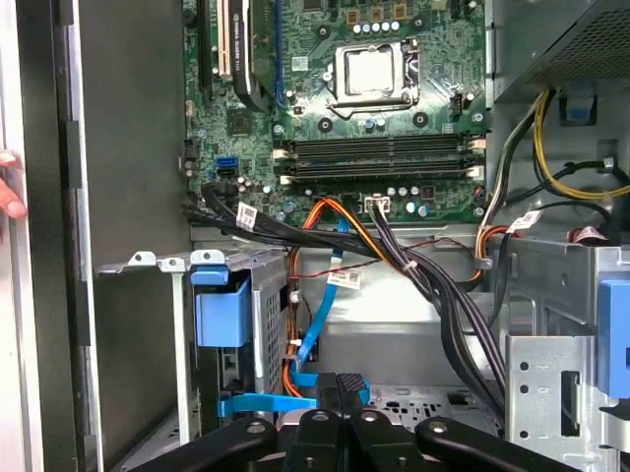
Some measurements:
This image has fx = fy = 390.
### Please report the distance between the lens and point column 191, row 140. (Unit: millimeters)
Roughly 326 mm

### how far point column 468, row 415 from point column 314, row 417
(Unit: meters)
Roughly 0.234 m

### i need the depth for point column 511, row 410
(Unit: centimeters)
Roughly 16.8 cm

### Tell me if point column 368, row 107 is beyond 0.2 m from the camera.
Yes

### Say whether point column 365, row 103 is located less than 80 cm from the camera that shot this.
Yes

